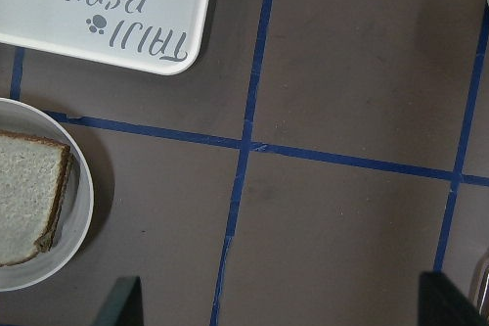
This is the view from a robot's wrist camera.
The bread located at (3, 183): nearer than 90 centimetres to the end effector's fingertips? yes
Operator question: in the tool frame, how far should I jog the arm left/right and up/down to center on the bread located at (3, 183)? left by 24.9 centimetres and down by 3.0 centimetres
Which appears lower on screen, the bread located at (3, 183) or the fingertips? the fingertips
